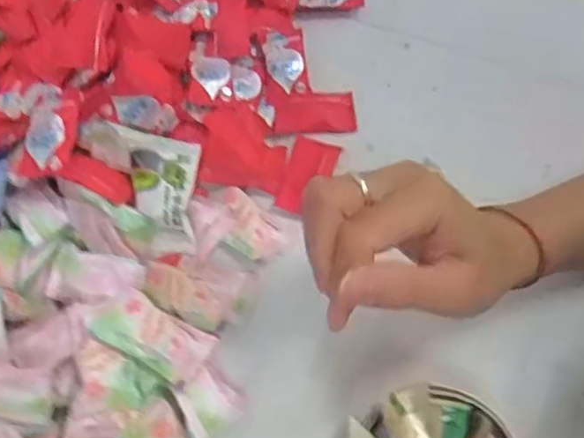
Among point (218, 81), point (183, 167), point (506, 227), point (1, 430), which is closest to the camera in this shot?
point (506, 227)

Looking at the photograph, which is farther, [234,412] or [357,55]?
[357,55]

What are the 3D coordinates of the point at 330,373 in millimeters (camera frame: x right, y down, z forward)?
(23, 93, 388)

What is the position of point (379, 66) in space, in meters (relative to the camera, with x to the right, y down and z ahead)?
(0.068, -0.119, 0.476)

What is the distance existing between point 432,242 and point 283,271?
0.152m

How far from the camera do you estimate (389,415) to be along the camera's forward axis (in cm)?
32.5

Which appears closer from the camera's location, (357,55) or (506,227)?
(506,227)

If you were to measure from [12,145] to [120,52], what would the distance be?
0.096 meters

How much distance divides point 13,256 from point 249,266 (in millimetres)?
149

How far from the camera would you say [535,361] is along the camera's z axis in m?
0.378

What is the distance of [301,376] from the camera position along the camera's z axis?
0.388 m

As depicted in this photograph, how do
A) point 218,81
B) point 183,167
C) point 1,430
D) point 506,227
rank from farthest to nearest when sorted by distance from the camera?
point 218,81 → point 183,167 → point 1,430 → point 506,227

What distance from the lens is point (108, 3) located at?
45.2 cm

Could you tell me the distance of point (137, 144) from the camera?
0.407m

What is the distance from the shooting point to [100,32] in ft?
1.435

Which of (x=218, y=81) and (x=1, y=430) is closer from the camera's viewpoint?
(x=1, y=430)

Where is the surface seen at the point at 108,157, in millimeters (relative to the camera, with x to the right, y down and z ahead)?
(-122, -42, 417)

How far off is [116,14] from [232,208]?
16.5cm

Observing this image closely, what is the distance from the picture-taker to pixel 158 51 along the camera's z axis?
0.442 metres

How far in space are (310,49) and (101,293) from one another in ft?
0.757

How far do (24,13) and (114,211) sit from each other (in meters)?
0.174

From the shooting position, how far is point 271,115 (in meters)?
0.462

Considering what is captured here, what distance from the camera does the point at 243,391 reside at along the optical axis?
1.256 feet
